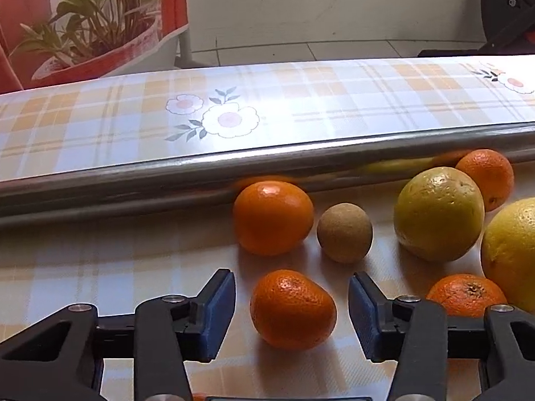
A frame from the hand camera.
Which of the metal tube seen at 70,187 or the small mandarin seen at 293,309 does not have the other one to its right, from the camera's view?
the small mandarin
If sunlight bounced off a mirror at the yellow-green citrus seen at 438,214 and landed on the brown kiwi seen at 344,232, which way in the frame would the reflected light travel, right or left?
left
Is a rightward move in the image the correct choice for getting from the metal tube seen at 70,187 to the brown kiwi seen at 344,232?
yes
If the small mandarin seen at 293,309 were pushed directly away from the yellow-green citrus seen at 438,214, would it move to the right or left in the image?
left
